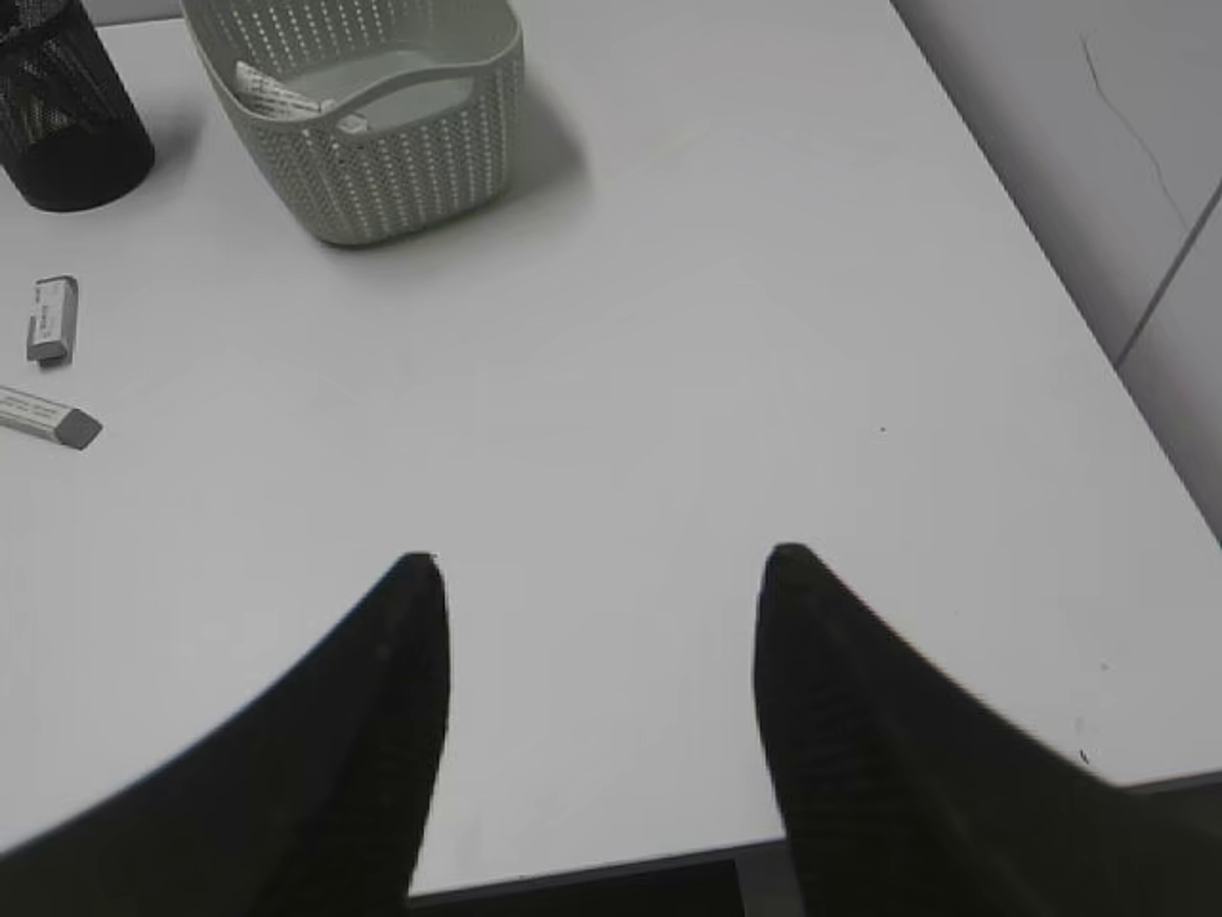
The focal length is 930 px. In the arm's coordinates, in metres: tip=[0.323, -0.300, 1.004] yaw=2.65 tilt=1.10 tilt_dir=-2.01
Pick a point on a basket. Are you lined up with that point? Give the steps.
Basket: at (411, 155)
Spot straight below the gripper: below the picture
Error right in the picture ≈ -0.102 m
Error up in the picture ≈ 0.328 m
Picture right, in the arm's axes = (cos(yaw), sin(yaw)) = (cos(2.65), sin(2.65)) = (-0.882, 0.472)
Picture up, in the arm's axes = (-sin(yaw), cos(yaw)) = (-0.472, -0.882)
Move = error right × picture right + error up × picture up = -0.102 × (-0.882, 0.472) + 0.328 × (-0.472, -0.882) = (-0.065, -0.337) m
Goal = tip + move = (0.323, -0.300) + (-0.065, -0.337) = (0.258, -0.637) m
Distance to move = √((-0.065)² + (-0.337)²) = 0.343 m
Lined up (within 0.02 m)? 0.343 ≥ 0.02, so no
